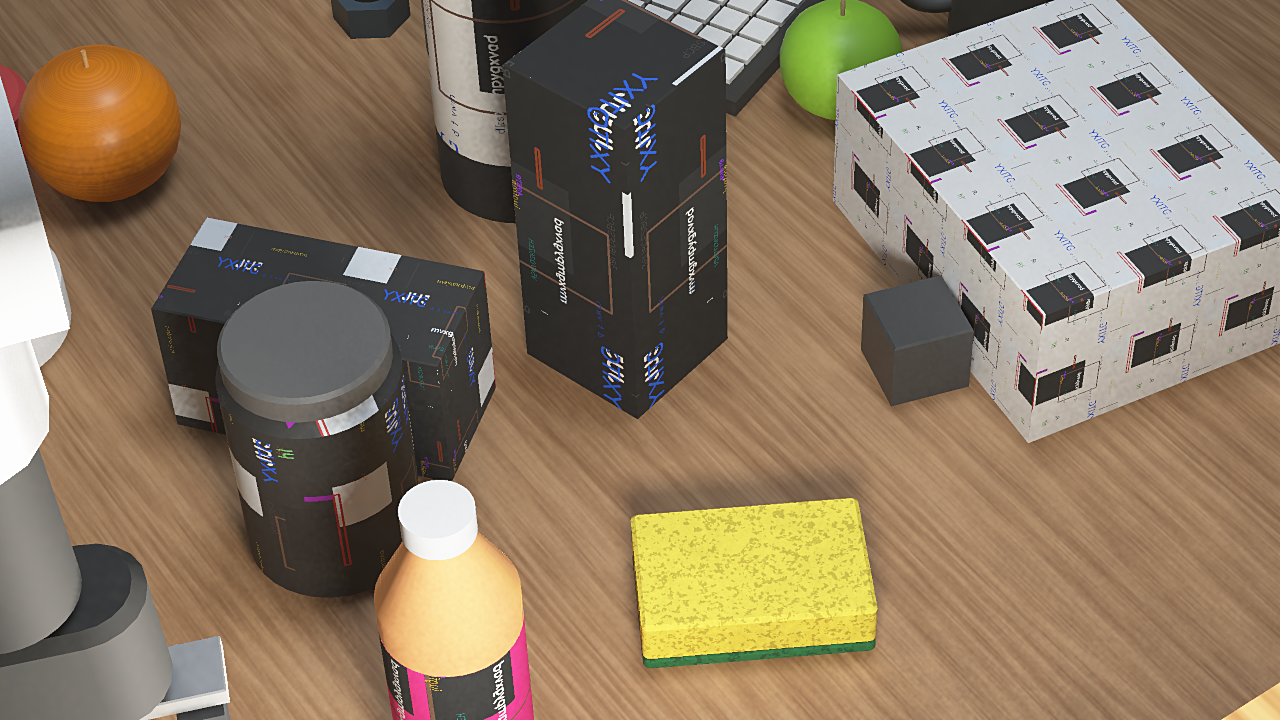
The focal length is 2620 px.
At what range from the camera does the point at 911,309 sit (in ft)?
4.15

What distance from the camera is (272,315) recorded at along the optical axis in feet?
3.75

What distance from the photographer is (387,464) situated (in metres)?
1.15

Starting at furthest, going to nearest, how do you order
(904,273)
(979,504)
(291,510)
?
(904,273)
(979,504)
(291,510)

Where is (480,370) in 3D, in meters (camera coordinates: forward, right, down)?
(1.259, -0.077, 0.005)

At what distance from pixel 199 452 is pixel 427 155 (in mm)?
235

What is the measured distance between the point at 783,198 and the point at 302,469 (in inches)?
14.16

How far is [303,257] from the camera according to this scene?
1.24 metres

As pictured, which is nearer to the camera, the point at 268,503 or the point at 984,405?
the point at 268,503

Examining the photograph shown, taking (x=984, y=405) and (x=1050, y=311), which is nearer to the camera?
(x=1050, y=311)

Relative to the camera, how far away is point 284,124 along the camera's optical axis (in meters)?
1.44

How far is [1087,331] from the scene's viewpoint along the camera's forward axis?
1.22 m

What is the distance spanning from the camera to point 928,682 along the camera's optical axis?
1.16m

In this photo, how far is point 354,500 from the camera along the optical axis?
1.15 meters

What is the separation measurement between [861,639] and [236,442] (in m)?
0.29

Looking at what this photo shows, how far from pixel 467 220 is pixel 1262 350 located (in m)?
0.41

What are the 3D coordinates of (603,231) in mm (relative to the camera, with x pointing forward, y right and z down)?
(1198, -17, -59)
